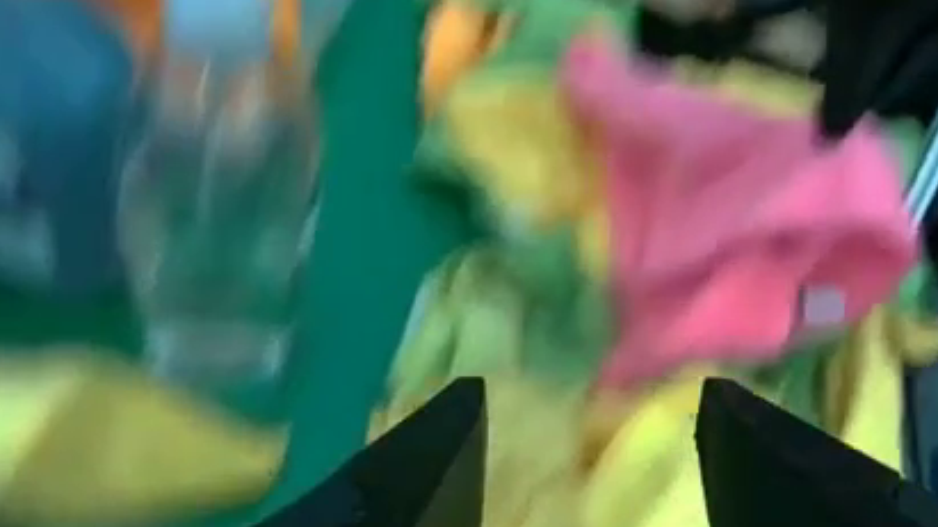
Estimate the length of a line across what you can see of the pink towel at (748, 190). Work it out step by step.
Actual span ≈ 15.3 cm
Edge pixels: (611, 209), (898, 170)
Span in the image = sqrt((898 - 611)^2 + (209 - 170)^2) = 290 px
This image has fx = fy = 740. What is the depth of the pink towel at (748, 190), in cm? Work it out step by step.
Depth = focal length * actual span / span in the image = 740 * 15.3 / 290 = 39.0 cm
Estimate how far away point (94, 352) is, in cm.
36.6
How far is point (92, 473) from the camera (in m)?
0.298
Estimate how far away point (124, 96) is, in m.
0.302
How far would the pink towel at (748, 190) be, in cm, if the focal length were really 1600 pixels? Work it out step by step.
Depth = focal length * actual span / span in the image = 1600 * 15.3 / 290 = 84.4 cm
